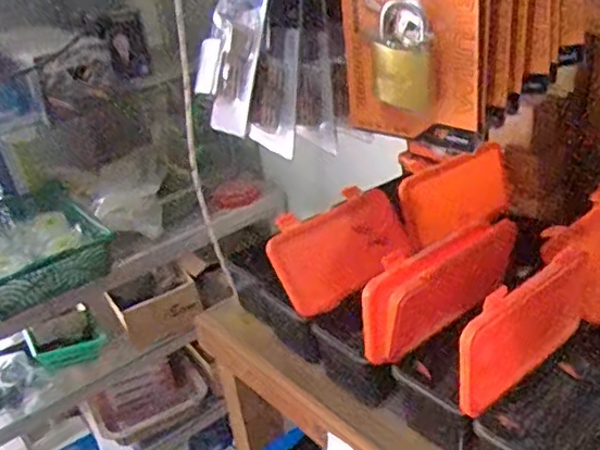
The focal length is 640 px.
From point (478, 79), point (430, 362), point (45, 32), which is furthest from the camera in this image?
point (45, 32)

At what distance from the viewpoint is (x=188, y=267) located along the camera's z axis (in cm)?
124.1

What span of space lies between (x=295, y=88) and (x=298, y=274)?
28.1 cm

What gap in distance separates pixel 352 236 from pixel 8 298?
631mm

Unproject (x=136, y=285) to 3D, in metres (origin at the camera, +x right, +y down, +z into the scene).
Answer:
(-0.304, 0.113, 1.190)

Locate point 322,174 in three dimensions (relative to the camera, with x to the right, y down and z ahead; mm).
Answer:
(42, -94, 1208)

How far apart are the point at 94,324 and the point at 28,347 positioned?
0.117 meters

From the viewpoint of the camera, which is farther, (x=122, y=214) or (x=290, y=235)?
(x=122, y=214)

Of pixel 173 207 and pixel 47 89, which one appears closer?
pixel 47 89

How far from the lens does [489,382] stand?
0.447m

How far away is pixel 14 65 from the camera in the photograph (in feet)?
2.559

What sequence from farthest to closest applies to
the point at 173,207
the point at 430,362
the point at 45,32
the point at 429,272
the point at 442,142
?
the point at 173,207 > the point at 45,32 > the point at 430,362 > the point at 429,272 > the point at 442,142

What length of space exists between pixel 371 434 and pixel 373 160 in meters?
0.732

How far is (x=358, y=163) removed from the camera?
1207 mm

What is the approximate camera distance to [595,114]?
2.144 ft

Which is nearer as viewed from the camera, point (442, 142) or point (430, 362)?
point (442, 142)

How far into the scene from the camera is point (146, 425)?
1297 millimetres

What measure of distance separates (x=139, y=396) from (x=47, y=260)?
1.374 feet

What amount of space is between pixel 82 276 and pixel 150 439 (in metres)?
0.421

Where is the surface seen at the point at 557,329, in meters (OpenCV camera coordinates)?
(0.199, 0.081, 0.493)

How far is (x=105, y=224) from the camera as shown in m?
1.098

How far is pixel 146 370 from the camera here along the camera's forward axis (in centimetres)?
128.3

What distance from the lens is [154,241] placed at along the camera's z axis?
115.4 centimetres
